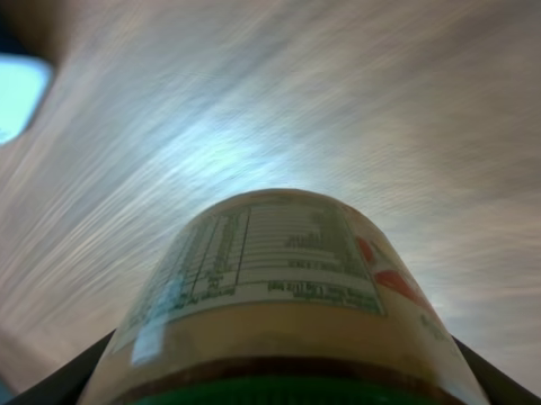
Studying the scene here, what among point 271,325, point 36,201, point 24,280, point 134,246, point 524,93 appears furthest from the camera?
point 24,280

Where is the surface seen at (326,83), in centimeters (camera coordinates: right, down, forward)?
(2.5, -5.2, 16.0)

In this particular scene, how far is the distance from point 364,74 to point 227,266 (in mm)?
115

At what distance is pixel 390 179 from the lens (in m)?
0.164

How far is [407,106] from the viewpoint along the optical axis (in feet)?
0.489

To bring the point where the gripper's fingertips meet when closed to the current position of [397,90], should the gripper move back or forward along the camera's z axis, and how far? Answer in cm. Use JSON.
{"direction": "forward", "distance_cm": 5.3}

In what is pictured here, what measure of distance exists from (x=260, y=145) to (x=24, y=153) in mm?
206

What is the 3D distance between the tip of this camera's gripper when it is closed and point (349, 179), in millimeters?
97

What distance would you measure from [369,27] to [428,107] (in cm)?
4.0

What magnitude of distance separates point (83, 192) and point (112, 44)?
0.375 feet

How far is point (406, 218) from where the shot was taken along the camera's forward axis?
16.9cm

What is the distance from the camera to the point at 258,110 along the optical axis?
18.1 centimetres

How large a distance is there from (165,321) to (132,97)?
7.13 inches

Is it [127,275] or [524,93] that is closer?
[524,93]

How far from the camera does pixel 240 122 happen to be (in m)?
0.188

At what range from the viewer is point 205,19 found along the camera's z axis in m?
0.174

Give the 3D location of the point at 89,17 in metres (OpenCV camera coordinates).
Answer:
(-0.100, -0.102, 0.204)

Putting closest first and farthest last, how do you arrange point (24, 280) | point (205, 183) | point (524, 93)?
point (524, 93) < point (205, 183) < point (24, 280)

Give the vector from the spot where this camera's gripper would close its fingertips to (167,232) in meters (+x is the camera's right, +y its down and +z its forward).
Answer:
(-0.072, -0.015, 0.152)

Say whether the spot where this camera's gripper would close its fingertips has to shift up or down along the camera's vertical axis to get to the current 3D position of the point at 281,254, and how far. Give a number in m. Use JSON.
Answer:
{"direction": "up", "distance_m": 0.024}

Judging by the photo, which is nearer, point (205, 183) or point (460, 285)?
point (460, 285)

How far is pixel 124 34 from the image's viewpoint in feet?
0.649

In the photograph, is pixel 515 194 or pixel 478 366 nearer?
pixel 478 366

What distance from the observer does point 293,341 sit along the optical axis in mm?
54

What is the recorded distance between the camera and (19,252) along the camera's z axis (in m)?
0.351

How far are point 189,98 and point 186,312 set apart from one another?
0.508ft

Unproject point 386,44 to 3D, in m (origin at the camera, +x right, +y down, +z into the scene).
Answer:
(0.046, -0.063, 0.143)
